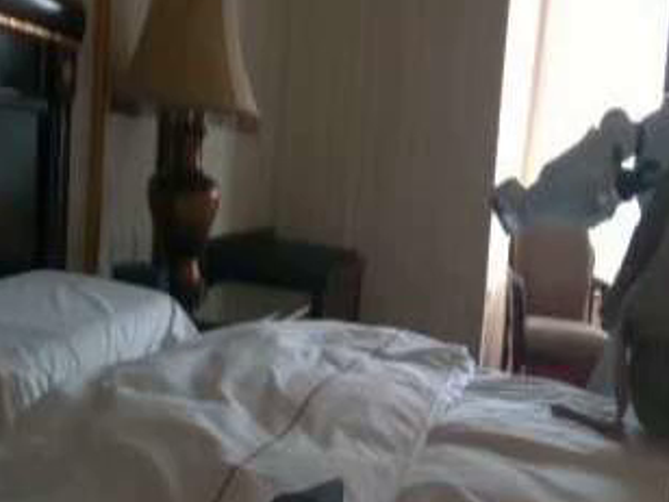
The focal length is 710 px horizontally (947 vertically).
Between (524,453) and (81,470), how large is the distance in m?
0.708

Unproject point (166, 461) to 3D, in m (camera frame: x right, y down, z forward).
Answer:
(-0.193, 0.188, 0.890)

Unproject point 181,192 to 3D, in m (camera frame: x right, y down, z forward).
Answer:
(-0.445, -0.133, 2.268)

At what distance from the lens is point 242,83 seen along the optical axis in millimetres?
2281

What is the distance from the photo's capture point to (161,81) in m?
2.185

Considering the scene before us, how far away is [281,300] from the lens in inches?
96.58

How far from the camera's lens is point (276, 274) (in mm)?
2927

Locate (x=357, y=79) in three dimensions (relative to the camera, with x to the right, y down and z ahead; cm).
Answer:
(13.2, -65.8, 366.6)

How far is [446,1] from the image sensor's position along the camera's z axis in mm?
3593

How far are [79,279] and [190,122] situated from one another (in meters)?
0.665

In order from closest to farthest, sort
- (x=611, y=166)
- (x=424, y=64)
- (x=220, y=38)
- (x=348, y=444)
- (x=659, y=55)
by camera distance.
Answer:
(x=348, y=444), (x=611, y=166), (x=220, y=38), (x=424, y=64), (x=659, y=55)

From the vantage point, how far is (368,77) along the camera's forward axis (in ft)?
11.999

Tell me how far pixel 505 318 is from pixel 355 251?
2.728 feet

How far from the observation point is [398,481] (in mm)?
1031

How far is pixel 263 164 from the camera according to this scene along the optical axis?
3625 millimetres

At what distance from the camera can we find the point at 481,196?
3532 mm

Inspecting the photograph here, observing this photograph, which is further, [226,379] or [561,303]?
[561,303]

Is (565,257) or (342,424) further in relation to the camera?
(565,257)

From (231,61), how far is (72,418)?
4.505 ft

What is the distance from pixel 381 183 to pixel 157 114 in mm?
1448

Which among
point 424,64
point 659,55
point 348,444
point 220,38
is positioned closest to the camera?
point 348,444

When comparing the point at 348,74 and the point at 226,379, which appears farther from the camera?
the point at 348,74

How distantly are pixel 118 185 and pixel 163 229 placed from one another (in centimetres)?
19.5
